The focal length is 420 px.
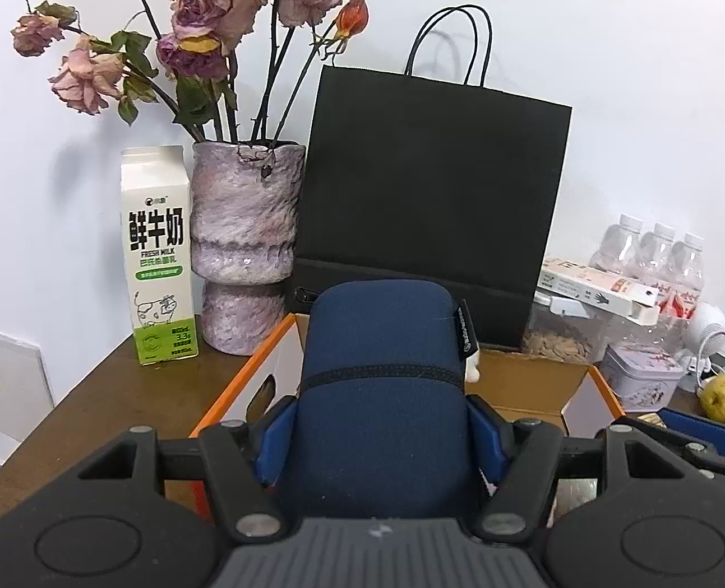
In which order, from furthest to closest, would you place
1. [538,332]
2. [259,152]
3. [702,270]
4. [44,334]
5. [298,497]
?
[44,334], [702,270], [538,332], [259,152], [298,497]

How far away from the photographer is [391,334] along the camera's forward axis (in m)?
0.152

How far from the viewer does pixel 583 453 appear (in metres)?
0.089

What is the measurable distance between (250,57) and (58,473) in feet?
1.647

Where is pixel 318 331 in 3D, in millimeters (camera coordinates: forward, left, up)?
(160, 17, -14)

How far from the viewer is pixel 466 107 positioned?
1.194ft

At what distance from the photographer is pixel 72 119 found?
49.3 centimetres

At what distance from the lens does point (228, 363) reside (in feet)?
1.488

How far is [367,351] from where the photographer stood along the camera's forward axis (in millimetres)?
146

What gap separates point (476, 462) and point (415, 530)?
0.223ft

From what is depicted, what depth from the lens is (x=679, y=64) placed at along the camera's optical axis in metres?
0.393

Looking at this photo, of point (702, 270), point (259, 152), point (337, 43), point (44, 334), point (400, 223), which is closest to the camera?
point (337, 43)

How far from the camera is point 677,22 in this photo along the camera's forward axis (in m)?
0.369

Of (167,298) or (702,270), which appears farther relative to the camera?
(702,270)

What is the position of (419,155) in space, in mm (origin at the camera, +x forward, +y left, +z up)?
(385, -54, 134)

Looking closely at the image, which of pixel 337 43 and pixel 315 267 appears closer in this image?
pixel 337 43

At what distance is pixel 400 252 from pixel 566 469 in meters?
0.338

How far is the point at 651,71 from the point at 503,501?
23.83 inches

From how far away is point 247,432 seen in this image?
106 millimetres

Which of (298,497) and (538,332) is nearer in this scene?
(298,497)

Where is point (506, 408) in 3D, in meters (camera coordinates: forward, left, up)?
(0.423, -0.156, -0.124)

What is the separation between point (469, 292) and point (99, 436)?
15.30 inches

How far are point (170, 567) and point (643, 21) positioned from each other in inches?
26.42
